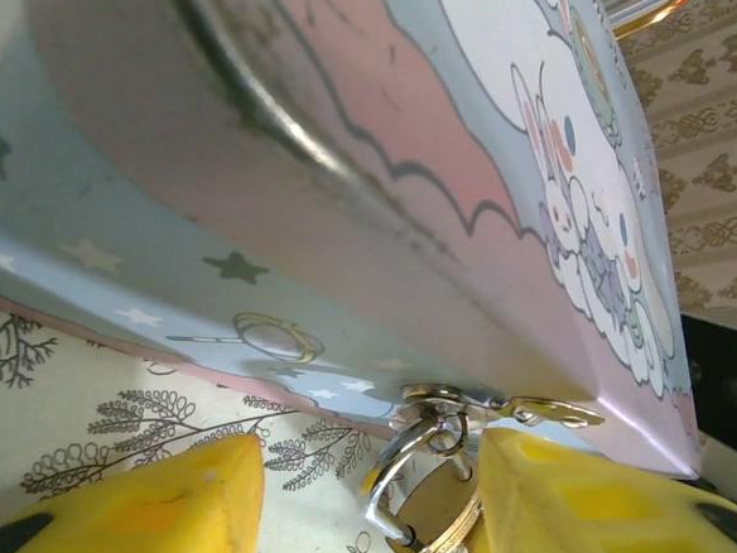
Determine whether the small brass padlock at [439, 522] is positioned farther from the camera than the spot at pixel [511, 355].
yes
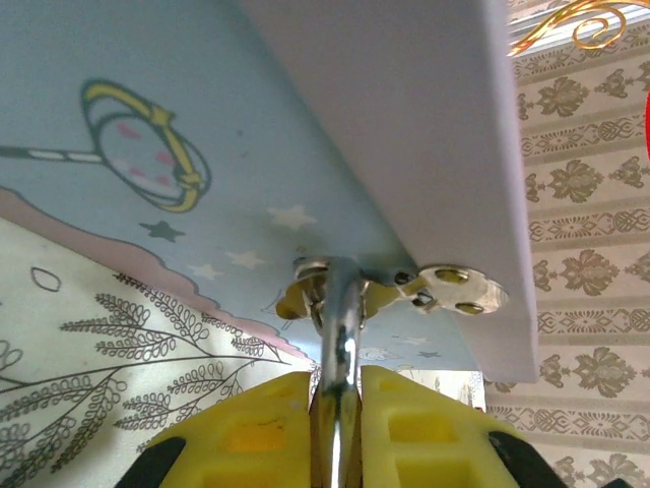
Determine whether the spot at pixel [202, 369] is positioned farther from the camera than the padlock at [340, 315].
yes
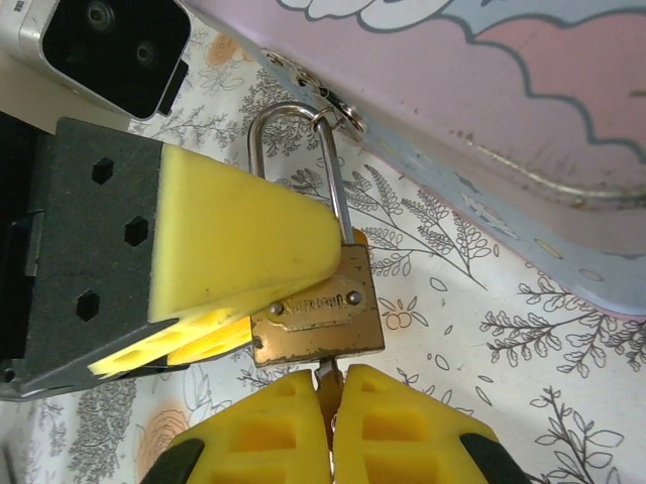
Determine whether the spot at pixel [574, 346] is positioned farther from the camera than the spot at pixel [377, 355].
no
